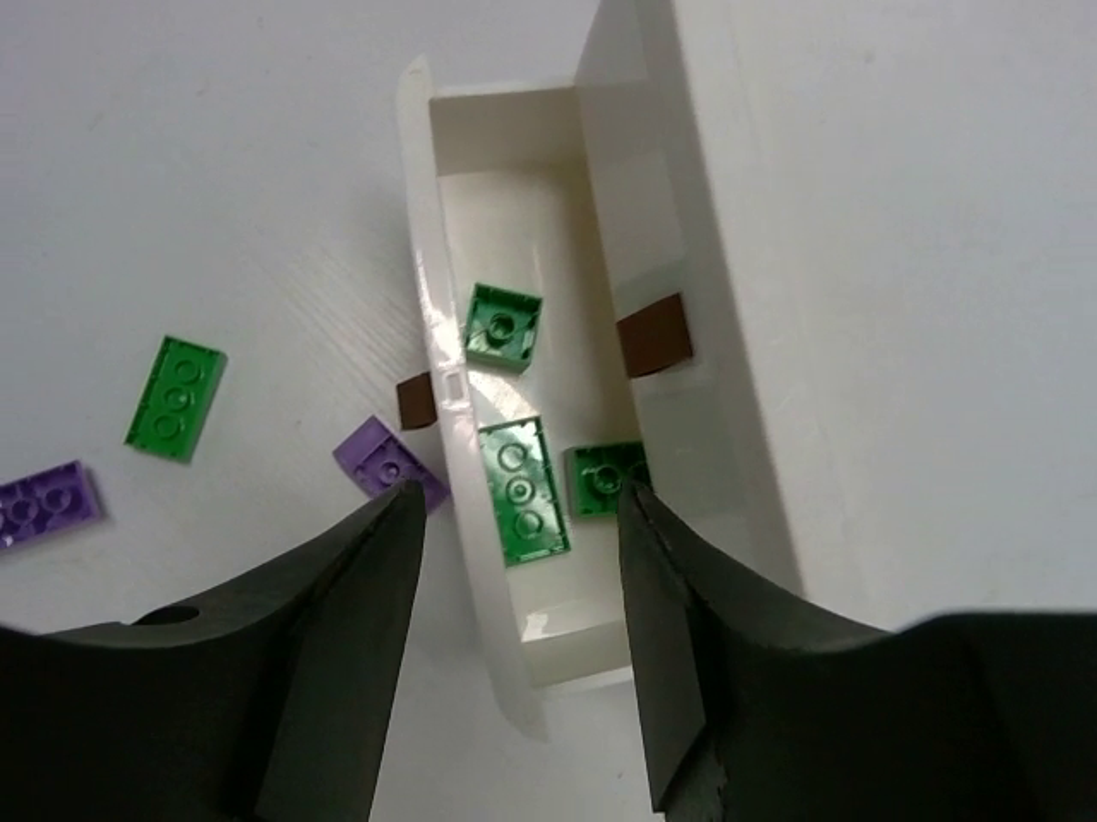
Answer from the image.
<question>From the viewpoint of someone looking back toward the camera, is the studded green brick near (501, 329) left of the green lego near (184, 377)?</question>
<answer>Yes.</answer>
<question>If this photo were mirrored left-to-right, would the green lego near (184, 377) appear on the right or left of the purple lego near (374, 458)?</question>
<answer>Right.</answer>
